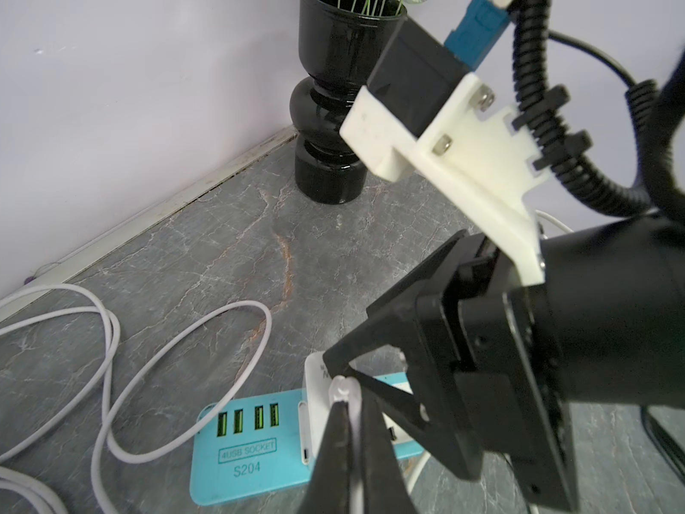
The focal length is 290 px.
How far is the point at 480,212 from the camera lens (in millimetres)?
93

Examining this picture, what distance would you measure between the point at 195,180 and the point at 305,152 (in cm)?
15.2

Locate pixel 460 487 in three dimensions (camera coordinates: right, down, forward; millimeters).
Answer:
(85, 155, 207)

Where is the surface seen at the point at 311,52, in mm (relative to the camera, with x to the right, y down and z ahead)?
(-26, -165, 246)

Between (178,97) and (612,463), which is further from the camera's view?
(178,97)

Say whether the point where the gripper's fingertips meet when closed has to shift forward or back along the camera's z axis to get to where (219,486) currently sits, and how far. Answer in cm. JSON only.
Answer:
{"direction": "forward", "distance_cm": 6.8}

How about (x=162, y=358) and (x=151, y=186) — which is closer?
(x=162, y=358)

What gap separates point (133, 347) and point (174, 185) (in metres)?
0.190

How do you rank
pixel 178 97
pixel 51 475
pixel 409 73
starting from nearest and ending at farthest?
pixel 409 73, pixel 51 475, pixel 178 97

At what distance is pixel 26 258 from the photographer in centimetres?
25.1

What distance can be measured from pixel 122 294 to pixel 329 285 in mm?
181

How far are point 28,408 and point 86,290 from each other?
3.11 inches

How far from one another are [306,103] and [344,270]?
0.532 feet

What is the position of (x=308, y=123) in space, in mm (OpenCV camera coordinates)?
(-33, -127, 290)

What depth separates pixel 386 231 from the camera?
0.346 m

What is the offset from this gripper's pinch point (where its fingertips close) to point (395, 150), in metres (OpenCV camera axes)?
(0.017, -0.084, 0.005)

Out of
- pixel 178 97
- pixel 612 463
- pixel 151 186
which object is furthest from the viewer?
pixel 151 186

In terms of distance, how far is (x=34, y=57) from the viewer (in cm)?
20.3

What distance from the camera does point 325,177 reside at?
32.9 centimetres

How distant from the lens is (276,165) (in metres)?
0.385

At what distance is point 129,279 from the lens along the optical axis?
26.1 centimetres

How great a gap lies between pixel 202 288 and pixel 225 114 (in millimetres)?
216

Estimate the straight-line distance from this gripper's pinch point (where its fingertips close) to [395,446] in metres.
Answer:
0.089

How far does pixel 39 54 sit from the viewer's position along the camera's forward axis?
20.5 cm

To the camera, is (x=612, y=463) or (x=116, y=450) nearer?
(x=116, y=450)

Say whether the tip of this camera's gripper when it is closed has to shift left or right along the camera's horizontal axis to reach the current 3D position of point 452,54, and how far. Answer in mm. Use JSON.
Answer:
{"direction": "right", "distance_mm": 33}

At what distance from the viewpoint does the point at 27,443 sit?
18.4 centimetres
